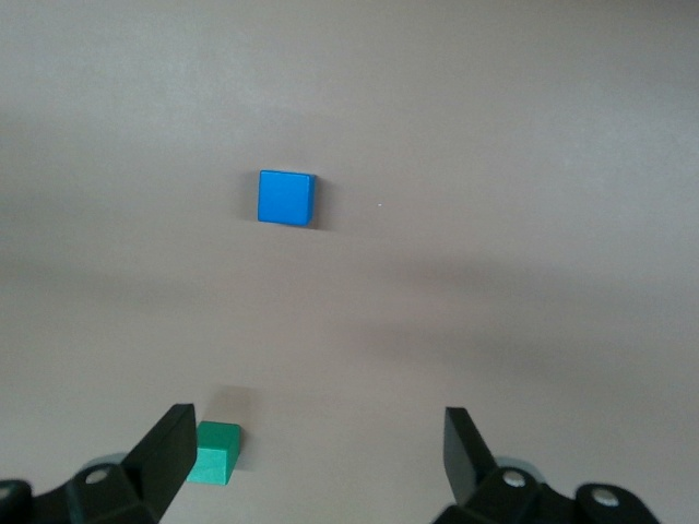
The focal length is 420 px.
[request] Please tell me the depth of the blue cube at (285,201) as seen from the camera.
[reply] around 0.412 meters
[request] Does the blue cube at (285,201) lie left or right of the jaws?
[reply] left
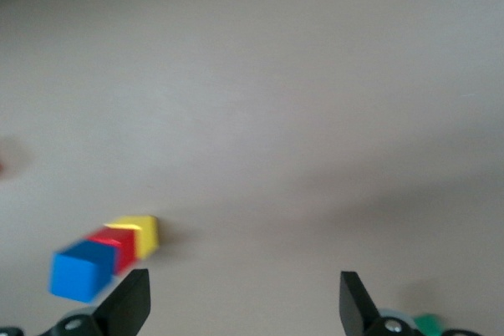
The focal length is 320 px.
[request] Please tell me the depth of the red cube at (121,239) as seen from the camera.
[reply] around 0.406 meters
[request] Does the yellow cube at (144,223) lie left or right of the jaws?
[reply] left
